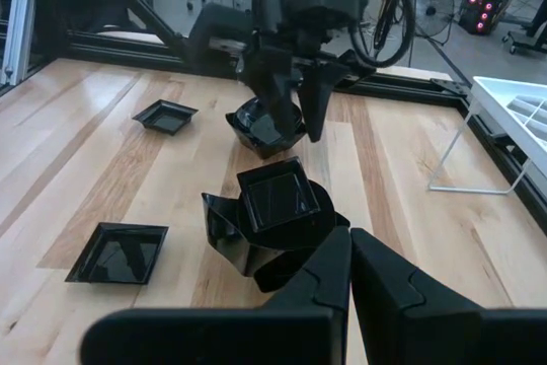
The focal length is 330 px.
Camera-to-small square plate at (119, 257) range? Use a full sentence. The small square plate at (119, 257) appears at a camera distance of 28.9 cm.
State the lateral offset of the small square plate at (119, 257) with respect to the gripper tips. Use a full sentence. The left-right offset of the small square plate at (119, 257) with respect to the end effector is 18.9 cm left.
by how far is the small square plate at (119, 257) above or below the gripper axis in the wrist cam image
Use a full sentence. In the end effector frame, the vertical misalignment between the approach axis and the small square plate at (119, 257) is 10.7 cm down.
